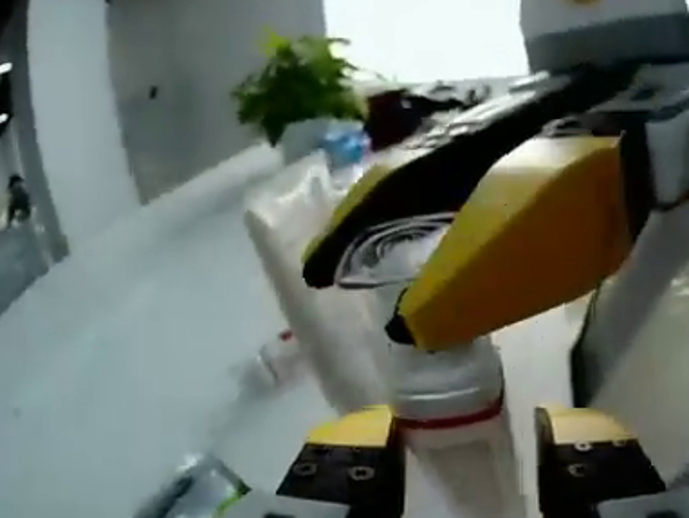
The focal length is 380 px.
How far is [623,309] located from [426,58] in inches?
82.59

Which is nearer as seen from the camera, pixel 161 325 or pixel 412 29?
pixel 161 325

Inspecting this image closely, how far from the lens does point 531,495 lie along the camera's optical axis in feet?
0.564

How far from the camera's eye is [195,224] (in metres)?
0.785

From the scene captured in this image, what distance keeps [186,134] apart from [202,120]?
0.212 metres

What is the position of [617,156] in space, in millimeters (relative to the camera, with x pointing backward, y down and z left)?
(-55, -19, -49)

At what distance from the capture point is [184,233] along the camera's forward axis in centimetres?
74.6

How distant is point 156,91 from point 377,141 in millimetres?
2487

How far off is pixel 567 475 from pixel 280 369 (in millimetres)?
272

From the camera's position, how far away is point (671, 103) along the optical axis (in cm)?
5.8

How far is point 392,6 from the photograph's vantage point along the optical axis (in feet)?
6.087

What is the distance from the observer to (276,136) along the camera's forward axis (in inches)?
35.19

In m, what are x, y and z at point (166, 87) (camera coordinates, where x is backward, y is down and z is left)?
(-2.564, -1.260, 1.488)

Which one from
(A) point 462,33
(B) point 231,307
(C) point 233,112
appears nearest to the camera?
(B) point 231,307

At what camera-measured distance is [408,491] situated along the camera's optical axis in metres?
0.202

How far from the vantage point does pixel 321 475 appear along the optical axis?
79 millimetres

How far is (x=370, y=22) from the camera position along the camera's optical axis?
1.947m

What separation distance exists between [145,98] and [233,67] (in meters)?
0.968

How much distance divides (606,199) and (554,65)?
101 millimetres

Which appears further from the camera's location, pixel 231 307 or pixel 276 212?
pixel 231 307

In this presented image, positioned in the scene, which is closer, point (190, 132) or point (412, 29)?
point (412, 29)

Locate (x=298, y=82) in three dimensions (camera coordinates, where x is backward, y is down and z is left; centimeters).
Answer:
(-88.1, -42.9, 13.7)

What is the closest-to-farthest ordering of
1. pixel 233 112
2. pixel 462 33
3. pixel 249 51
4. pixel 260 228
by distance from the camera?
pixel 260 228 → pixel 462 33 → pixel 249 51 → pixel 233 112
